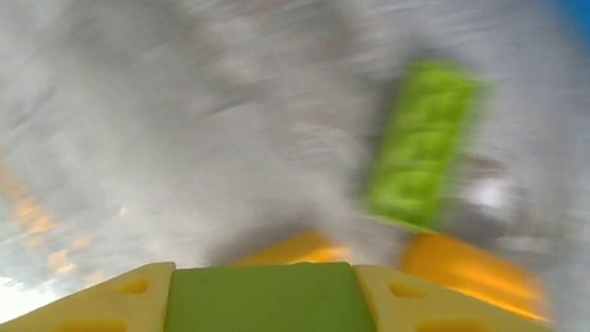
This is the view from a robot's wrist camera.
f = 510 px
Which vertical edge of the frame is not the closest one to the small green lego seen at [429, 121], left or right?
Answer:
left
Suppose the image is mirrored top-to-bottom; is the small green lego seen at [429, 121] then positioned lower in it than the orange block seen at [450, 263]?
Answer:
yes
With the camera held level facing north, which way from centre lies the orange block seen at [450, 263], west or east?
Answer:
east
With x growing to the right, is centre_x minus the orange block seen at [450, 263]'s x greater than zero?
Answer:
no
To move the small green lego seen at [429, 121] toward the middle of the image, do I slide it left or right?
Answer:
left
